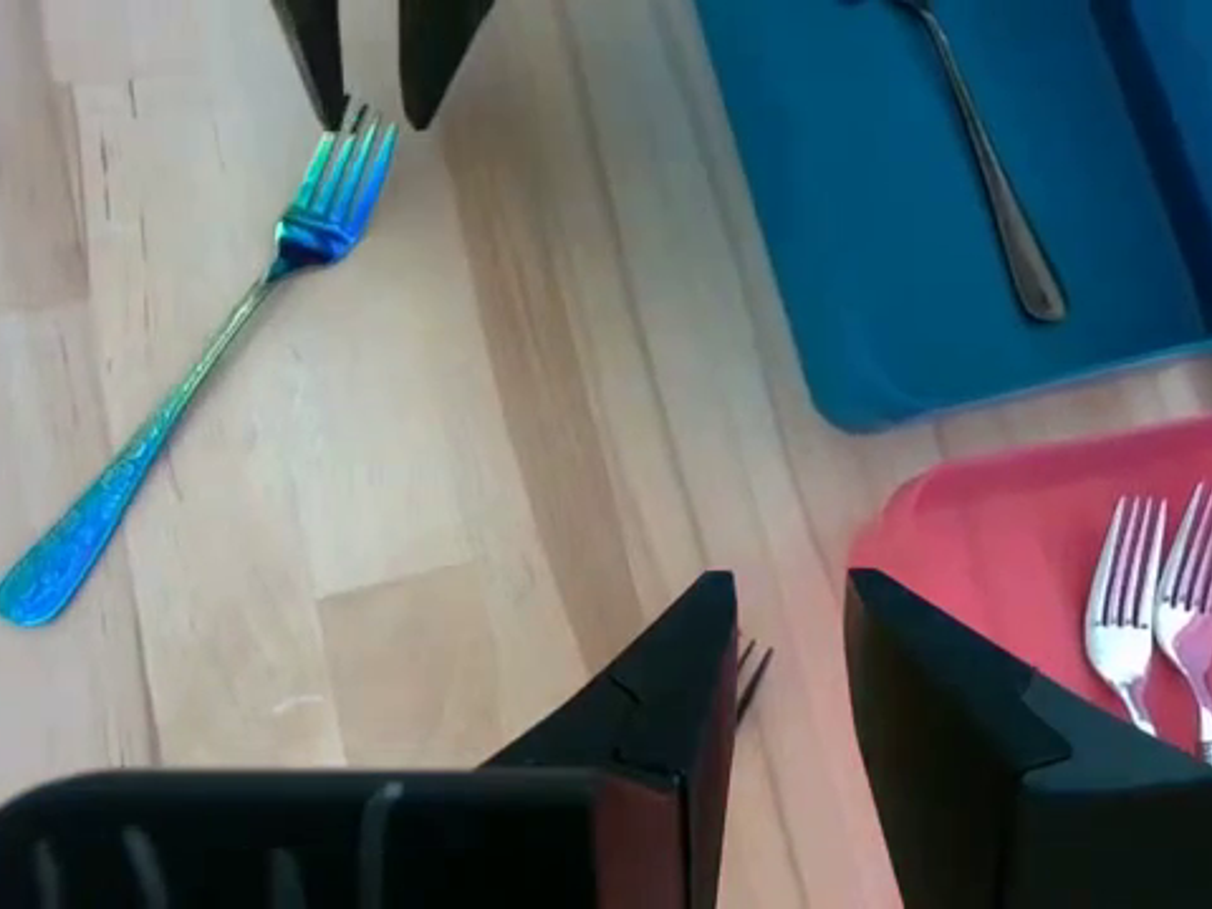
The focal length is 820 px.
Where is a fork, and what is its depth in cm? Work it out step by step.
Pixel: (319, 228)
Edge pixels: (25, 624), (386, 125)
Apparent size = sqrt((386 - 25)**2 + (624 - 125)**2) = 616 px
Real size ~ 18.2 cm
Depth = focal length * real size / apparent size = 820 * 18.2 / 616 = 24.2 cm
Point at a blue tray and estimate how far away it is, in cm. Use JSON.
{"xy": [1145, 97], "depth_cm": 32.6}
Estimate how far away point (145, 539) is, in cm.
23.2
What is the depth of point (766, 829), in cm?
25.1
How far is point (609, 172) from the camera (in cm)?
28.6
